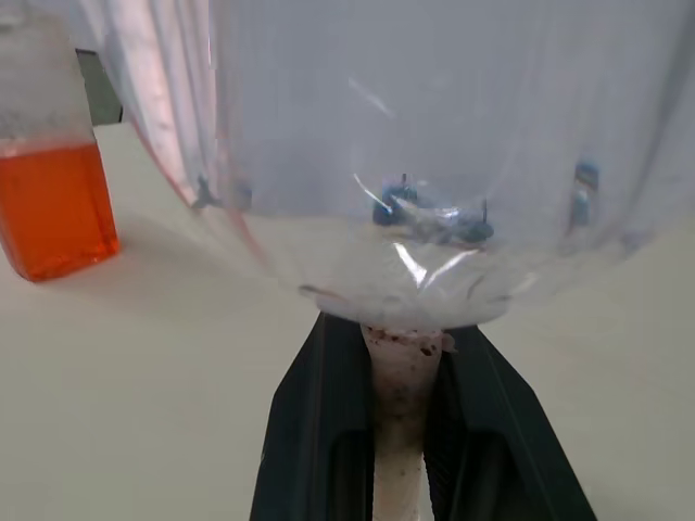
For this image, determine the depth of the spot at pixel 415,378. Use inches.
2.7
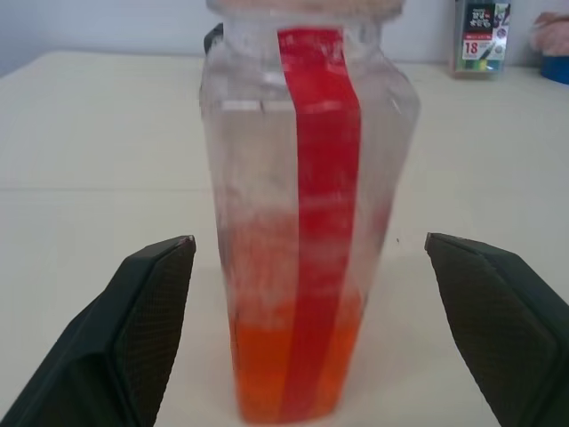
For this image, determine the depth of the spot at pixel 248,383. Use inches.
4.7
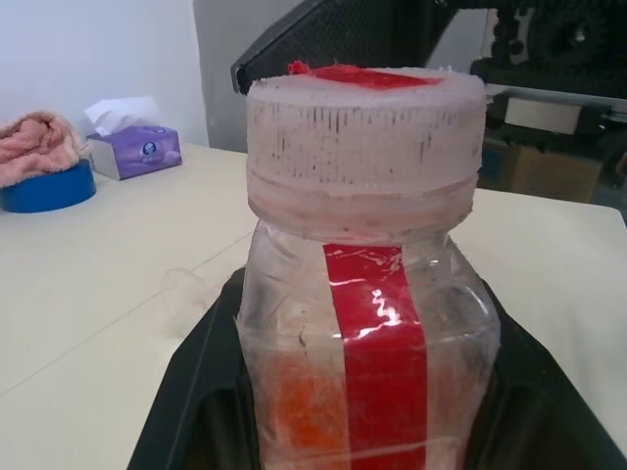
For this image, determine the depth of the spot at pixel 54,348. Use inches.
11.2
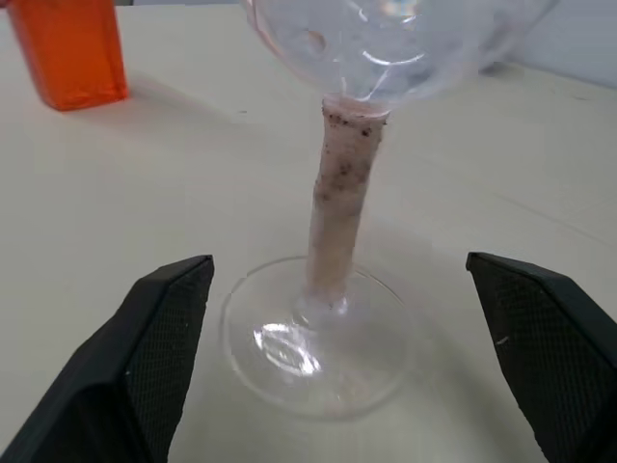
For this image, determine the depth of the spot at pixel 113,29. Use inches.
10.1
